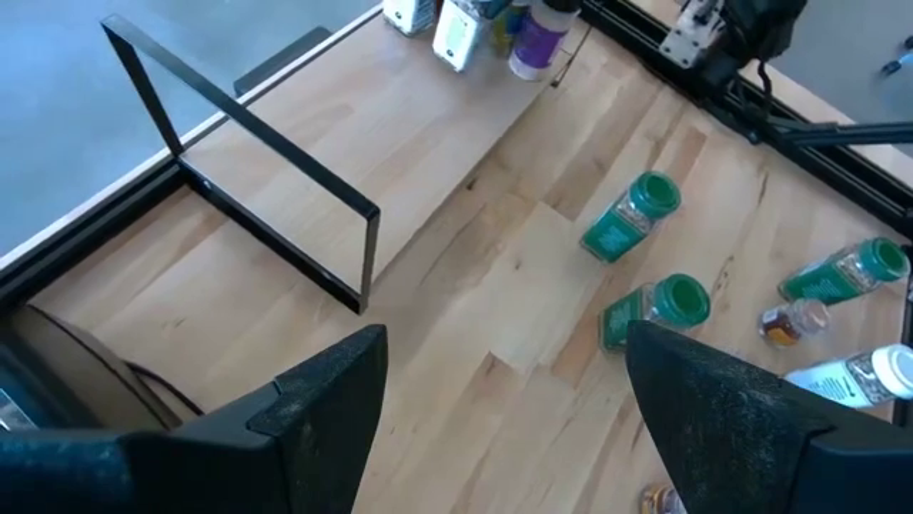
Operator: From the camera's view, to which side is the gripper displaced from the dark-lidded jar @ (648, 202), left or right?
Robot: left
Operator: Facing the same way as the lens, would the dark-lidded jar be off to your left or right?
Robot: right
